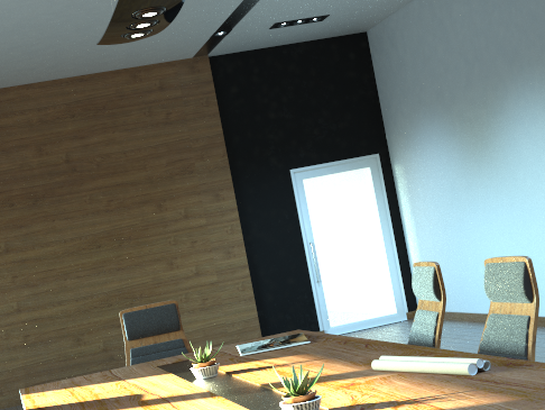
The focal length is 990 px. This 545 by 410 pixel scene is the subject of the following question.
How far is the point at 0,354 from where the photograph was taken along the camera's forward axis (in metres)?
11.4

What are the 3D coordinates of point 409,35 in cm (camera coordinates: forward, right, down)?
(1196, 157, -195)

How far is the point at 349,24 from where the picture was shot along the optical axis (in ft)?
40.5

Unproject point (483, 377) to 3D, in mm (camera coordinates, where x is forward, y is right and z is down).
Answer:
(3501, 730, 601)

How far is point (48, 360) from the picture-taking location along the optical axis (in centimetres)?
1151

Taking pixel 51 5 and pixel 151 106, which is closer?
pixel 51 5

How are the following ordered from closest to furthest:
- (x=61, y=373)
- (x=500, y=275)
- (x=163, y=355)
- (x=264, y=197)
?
1. (x=500, y=275)
2. (x=163, y=355)
3. (x=61, y=373)
4. (x=264, y=197)

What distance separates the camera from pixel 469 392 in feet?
10.8

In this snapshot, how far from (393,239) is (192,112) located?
10.00 feet

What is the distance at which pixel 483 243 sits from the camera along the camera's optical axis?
11.1m

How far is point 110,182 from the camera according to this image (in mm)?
11900

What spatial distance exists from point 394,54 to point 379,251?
2.45 metres

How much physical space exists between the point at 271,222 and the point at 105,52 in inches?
121

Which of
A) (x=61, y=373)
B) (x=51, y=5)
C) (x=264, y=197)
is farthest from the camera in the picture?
(x=264, y=197)

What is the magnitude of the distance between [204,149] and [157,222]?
3.52 ft

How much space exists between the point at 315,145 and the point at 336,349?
7943mm

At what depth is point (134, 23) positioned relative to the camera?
15.6 ft

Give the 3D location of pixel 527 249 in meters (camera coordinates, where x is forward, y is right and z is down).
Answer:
(10.27, 2.54, 0.46)

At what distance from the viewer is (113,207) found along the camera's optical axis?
11.9m

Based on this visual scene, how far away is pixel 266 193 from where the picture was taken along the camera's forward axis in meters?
12.5

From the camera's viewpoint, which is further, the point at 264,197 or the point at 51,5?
the point at 264,197

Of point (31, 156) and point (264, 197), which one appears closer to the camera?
point (31, 156)

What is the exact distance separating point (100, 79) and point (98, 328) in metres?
2.99
